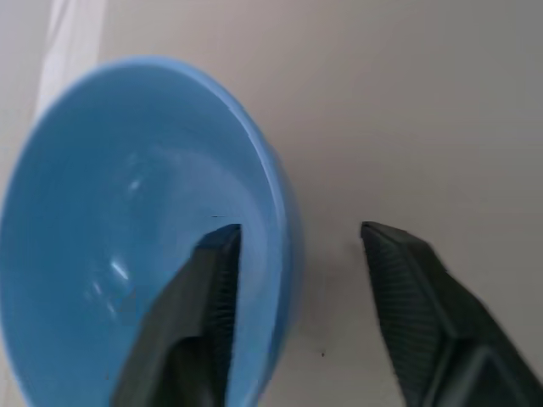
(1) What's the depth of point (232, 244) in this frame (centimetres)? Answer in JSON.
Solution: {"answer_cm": 8.1}
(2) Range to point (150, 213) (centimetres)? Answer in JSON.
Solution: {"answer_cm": 16.0}
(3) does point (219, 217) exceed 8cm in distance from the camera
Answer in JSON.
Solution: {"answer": true}
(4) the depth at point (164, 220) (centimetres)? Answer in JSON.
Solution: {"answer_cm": 15.8}
